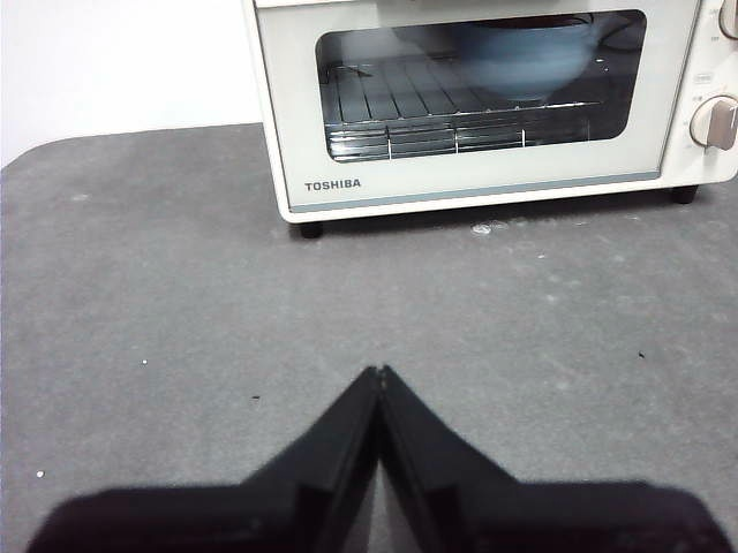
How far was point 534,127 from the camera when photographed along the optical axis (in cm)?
38.5

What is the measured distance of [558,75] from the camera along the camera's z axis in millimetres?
365

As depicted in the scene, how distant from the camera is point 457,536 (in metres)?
0.053

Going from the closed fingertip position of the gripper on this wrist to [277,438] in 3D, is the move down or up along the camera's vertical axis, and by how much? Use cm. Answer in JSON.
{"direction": "down", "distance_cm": 5.1}

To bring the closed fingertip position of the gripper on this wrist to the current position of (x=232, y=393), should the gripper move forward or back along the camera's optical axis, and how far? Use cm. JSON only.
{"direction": "forward", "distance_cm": 16.7}

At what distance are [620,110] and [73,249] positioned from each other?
0.444 m

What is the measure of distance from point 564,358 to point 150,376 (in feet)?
0.784

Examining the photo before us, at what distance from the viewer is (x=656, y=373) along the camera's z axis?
287 mm

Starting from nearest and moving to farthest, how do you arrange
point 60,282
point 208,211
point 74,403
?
point 74,403, point 60,282, point 208,211

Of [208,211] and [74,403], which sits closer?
[74,403]

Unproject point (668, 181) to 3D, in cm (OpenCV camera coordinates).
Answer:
(23.0, -7.6, 41.8)

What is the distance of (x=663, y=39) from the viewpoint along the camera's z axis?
1.160 ft

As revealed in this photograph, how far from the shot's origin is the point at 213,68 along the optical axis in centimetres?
65.8

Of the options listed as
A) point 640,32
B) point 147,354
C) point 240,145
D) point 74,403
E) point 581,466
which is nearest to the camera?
point 581,466

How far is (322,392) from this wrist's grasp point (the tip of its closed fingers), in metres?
0.171

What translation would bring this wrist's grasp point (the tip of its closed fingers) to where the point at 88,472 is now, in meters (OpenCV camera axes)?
(-0.139, 0.064, 0.128)

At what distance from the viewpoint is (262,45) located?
1.062ft

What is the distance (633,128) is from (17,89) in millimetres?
696

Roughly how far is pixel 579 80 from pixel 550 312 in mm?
167

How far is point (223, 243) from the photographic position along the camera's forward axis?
0.434 metres

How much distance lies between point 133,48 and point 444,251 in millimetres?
490

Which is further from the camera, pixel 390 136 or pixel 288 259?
pixel 288 259

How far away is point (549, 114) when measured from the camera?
381mm

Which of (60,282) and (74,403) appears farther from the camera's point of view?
(60,282)

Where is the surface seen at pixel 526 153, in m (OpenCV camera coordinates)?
(0.112, -0.093, 0.395)

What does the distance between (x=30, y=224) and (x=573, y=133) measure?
476 millimetres

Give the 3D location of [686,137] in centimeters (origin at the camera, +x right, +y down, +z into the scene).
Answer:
(23.2, -10.5, 39.5)
